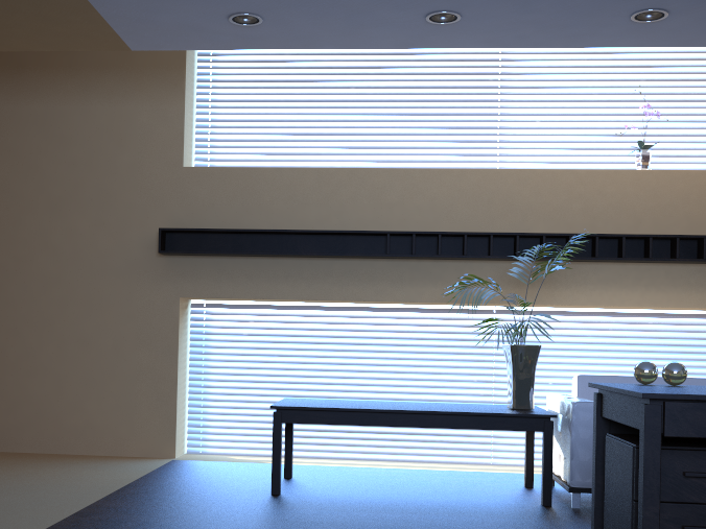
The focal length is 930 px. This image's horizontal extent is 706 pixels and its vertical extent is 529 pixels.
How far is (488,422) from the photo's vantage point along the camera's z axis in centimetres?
614

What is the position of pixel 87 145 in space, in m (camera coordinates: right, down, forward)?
(-2.34, -1.05, 8.10)

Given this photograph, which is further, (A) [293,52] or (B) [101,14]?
(A) [293,52]

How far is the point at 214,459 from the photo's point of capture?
7.85 meters

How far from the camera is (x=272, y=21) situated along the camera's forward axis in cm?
584

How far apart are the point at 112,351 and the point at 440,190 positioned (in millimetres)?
3149

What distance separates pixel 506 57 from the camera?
8.40m

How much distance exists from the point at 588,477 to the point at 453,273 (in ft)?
7.82

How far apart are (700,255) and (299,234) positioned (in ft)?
10.8

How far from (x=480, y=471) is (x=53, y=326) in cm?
389

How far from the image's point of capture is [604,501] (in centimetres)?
410

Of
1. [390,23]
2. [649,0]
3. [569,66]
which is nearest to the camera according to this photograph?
[649,0]

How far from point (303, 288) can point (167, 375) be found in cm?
140

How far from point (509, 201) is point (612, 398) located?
415 centimetres

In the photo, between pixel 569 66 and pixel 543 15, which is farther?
pixel 569 66

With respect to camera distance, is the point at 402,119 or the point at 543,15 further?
the point at 402,119

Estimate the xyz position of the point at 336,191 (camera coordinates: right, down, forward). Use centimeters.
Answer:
(-14, -62, 799)

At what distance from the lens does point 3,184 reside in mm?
8110

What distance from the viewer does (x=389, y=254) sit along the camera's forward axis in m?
7.72

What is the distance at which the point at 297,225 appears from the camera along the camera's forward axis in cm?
797

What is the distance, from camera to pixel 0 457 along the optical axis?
7537 mm

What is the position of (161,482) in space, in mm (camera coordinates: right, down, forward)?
(-1377, 1568, 6506)

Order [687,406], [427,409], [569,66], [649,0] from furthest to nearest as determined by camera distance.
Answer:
[569,66]
[427,409]
[649,0]
[687,406]
